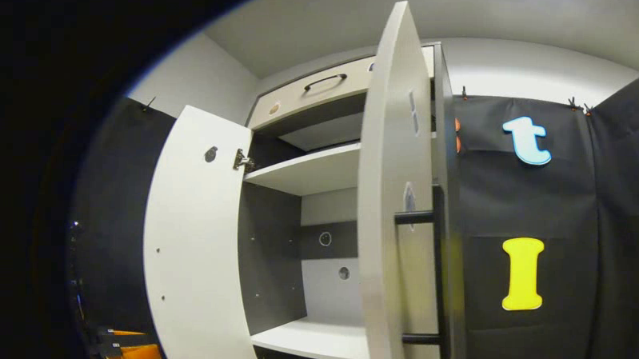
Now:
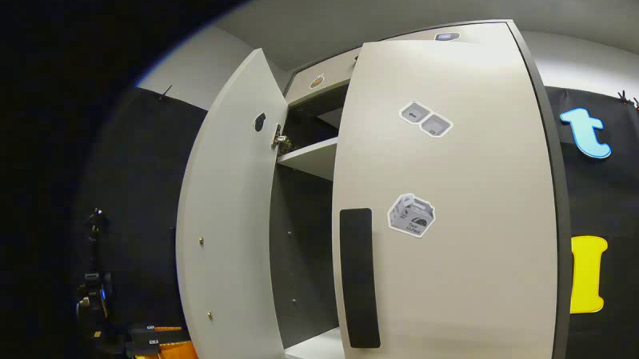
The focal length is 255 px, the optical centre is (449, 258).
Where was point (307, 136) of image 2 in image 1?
[271, 155]
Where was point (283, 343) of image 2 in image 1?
[249, 331]
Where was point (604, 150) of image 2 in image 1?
[544, 157]
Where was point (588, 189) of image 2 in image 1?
[526, 194]
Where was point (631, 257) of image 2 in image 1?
[570, 257]
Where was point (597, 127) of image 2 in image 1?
[539, 134]
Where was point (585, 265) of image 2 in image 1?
[521, 265]
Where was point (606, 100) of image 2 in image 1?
[553, 107]
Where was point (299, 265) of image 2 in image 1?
[261, 266]
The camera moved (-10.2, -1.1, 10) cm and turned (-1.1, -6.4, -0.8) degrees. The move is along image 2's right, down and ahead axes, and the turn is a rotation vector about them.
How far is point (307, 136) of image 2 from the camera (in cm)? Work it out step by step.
In image 1: (271, 155)
Lens distortion: too large to triangulate
Depth by eye ≈ 48.5 cm
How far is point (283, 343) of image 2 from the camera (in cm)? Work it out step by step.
In image 1: (249, 331)
Lens distortion: too large to triangulate
Depth by eye ≈ 41.5 cm
